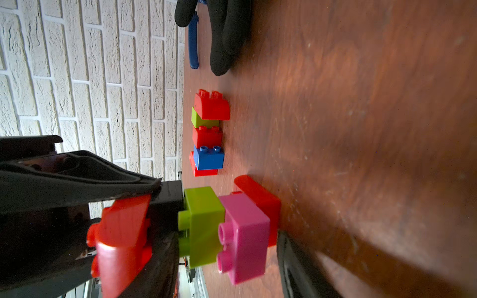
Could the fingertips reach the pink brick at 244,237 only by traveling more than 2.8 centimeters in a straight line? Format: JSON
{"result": false}
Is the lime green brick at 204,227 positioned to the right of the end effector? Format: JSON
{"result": false}
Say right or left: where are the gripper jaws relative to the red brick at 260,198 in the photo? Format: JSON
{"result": "left"}
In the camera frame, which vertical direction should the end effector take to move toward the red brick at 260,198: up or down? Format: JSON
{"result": "up"}
